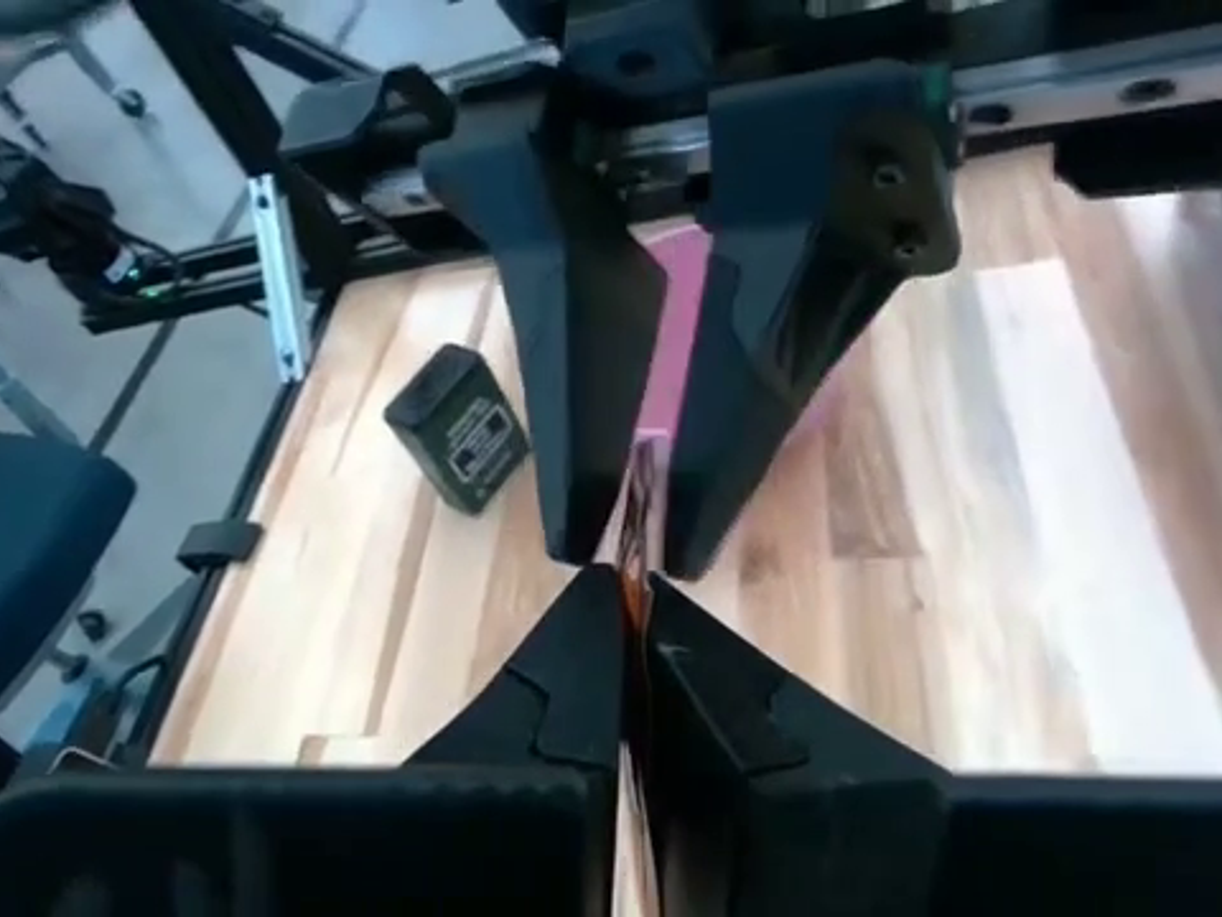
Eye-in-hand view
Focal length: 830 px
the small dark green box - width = 5.9 cm
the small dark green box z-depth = 43.7 cm
